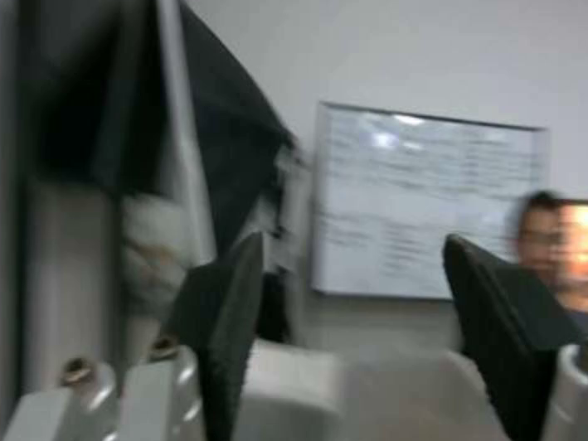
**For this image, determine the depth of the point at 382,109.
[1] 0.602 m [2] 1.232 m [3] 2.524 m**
[3] 2.524 m

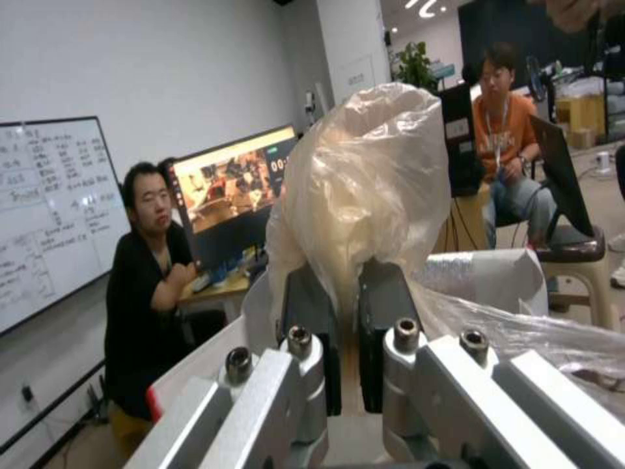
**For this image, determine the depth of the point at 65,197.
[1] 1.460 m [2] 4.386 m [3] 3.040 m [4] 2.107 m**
[4] 2.107 m

